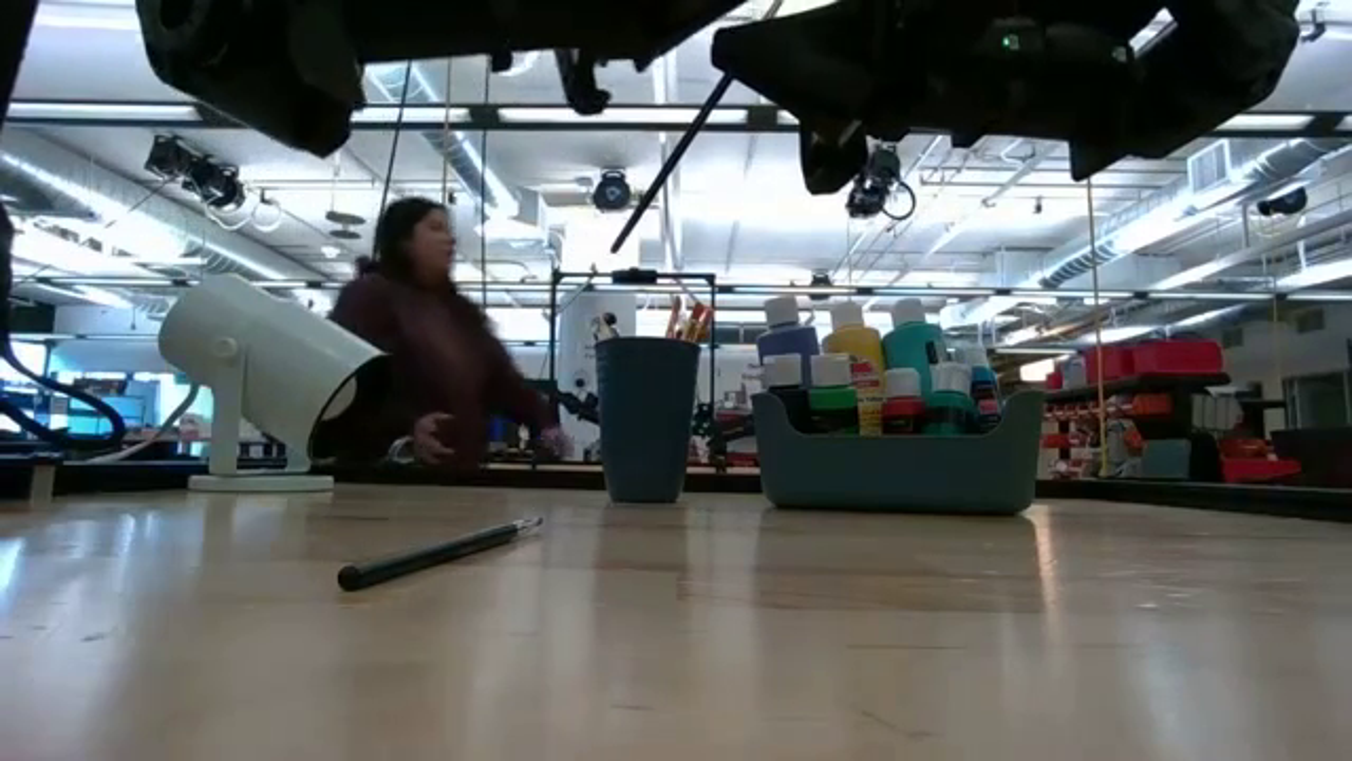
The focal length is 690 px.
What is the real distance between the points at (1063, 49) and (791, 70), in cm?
13.2
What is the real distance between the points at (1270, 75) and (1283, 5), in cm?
5.3
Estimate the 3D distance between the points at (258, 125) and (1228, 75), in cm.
45.0
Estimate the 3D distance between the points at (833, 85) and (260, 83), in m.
0.25
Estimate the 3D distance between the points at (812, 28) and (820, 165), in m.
0.09
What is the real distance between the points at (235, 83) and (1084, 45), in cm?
38.1
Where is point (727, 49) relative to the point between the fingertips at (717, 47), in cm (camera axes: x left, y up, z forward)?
-0.5, -0.4, -0.6
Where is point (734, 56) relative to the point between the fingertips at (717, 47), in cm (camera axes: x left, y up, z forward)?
-0.8, -0.7, -0.6
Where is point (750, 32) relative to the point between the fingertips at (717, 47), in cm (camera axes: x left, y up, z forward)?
-1.6, 0.4, -0.6
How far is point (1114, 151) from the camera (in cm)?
34.6
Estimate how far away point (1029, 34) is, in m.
0.33
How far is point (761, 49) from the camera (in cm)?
32.3
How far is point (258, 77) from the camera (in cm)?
28.2
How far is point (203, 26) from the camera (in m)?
0.27
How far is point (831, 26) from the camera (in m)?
0.33
